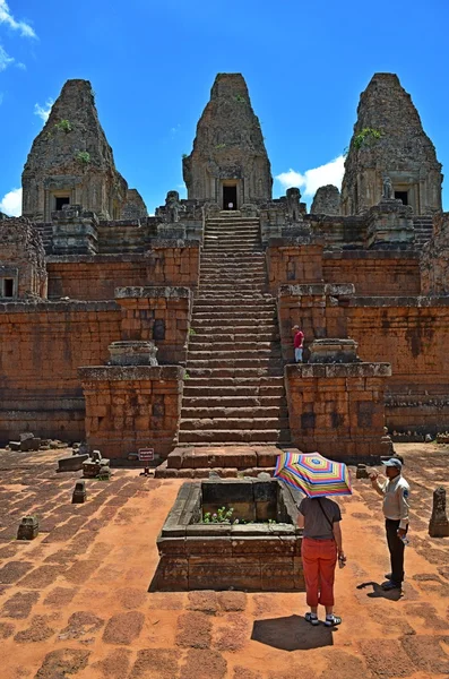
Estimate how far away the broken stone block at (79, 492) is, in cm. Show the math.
Opposite edges: (79, 480), (78, 503)
Actual span: about 29.1 cm
Span in pixels = sqrt((79 - 78)^2 + (503 - 480)^2) = 23 px
Focal length: about 500 px
Distance from the camera = focal length * actual span / span in pixels = 500 * 29.1 / 23 = 632.6 cm
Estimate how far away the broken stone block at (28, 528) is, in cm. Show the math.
Opposite edges: (27, 515), (27, 540)
Actual span: about 24.8 cm
Span in pixels = 540 - 515 = 25 px
Distance from the camera = focal length * actual span / span in pixels = 500 * 24.8 / 25 = 496.0 cm
